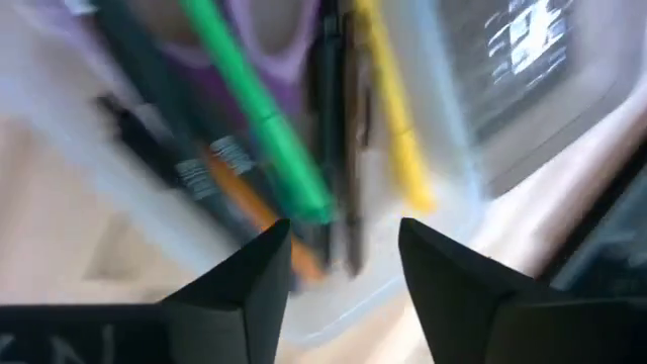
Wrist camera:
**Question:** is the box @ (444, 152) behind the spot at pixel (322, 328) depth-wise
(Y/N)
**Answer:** N

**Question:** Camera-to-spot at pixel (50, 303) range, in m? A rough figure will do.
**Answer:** 0.16

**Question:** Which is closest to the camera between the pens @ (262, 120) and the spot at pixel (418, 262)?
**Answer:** spot at pixel (418, 262)

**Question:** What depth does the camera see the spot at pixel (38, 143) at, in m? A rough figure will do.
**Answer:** 0.13

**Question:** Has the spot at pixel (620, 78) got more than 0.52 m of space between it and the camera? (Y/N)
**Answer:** N

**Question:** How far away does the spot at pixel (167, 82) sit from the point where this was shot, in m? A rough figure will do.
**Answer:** 0.12

